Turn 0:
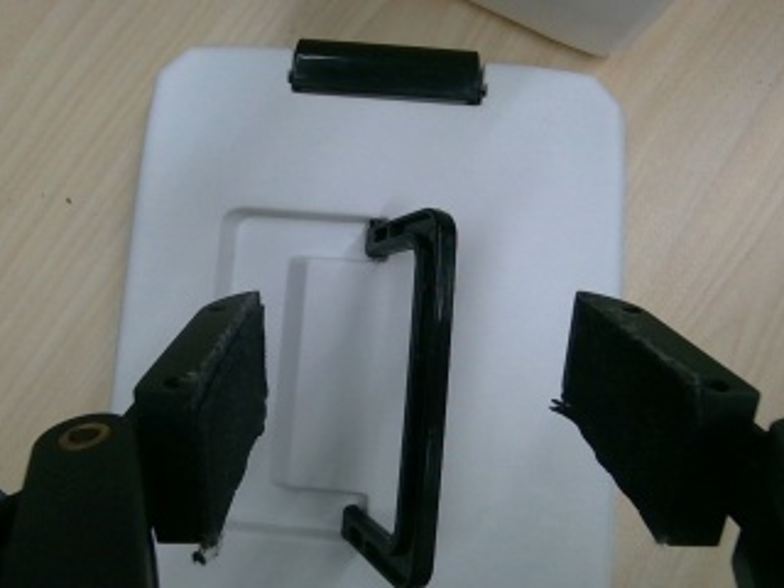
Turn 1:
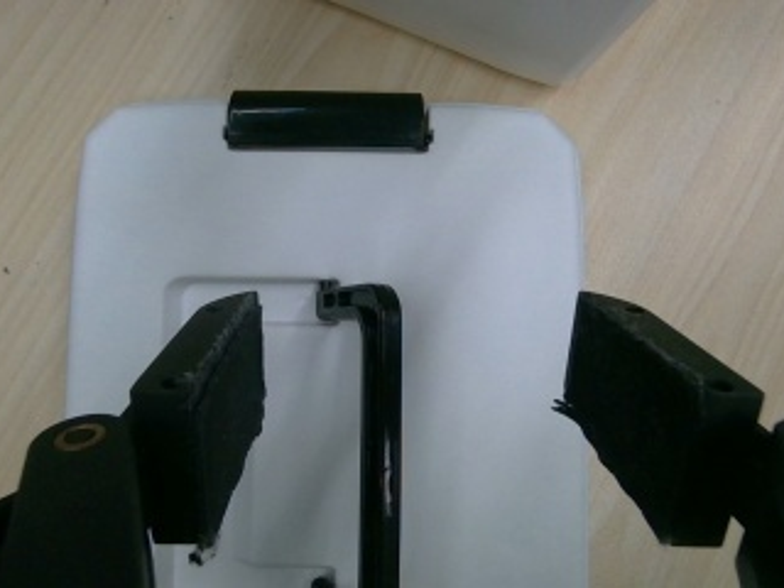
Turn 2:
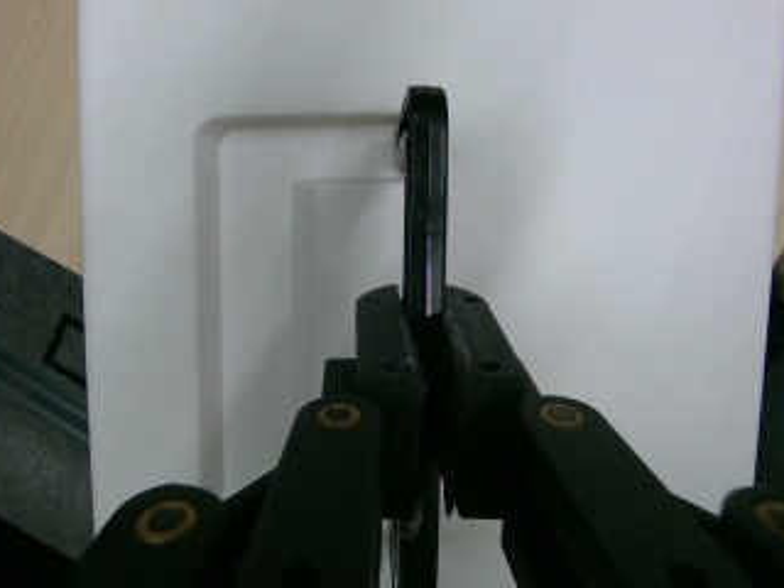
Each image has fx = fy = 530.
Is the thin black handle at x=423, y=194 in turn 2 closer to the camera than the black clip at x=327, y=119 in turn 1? Yes
